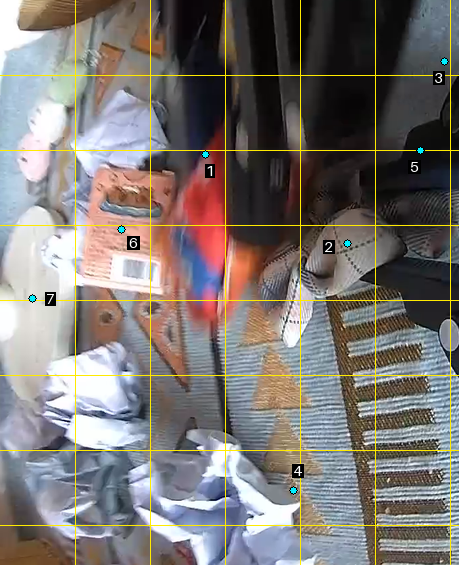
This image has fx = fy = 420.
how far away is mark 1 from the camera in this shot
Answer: 4.5 inches
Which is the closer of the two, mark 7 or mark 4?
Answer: mark 4
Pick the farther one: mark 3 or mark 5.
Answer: mark 3
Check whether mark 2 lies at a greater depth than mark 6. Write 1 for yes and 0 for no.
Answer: 0
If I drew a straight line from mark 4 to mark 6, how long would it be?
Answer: 5.2 inches
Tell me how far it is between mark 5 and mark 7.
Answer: 11.3 inches
